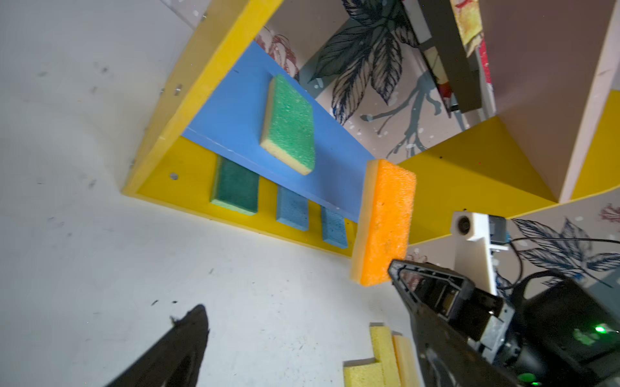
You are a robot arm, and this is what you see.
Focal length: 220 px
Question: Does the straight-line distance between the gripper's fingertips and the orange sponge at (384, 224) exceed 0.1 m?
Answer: Yes.

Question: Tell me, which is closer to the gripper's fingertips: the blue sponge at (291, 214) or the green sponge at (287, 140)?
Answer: The green sponge.

